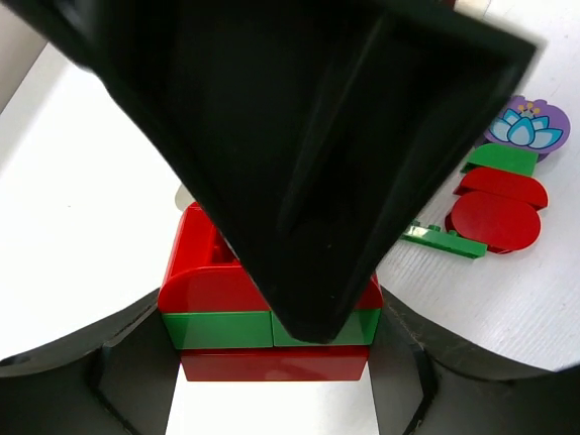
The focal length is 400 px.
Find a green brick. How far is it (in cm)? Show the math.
Pixel: (247, 328)
Opposite edges: (169, 331), (271, 329)
Span in pixels = √((271 − 169)² + (331 − 329)²) = 102 px
Actual span ≈ 3.0 cm
Depth = focal length × actual span ÷ span in pixels = 400 × 3.0 ÷ 102 = 11.8 cm
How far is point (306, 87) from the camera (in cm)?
6.6
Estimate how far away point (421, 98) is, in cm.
6.5
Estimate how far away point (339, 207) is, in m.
0.078
